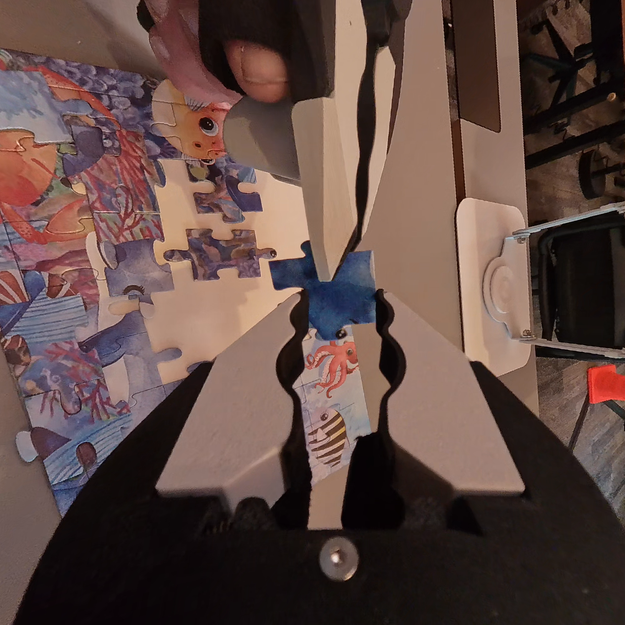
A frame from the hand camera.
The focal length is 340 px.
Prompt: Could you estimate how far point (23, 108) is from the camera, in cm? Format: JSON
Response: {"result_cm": 19.0}

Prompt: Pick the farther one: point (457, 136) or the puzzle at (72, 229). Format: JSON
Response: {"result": "point (457, 136)"}

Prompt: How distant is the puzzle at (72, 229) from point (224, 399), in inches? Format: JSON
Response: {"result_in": 6.8}

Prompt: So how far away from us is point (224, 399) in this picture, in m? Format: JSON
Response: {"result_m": 0.083}

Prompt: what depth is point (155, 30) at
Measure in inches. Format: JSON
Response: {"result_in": 6.5}

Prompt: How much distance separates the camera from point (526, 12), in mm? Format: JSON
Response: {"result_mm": 1823}

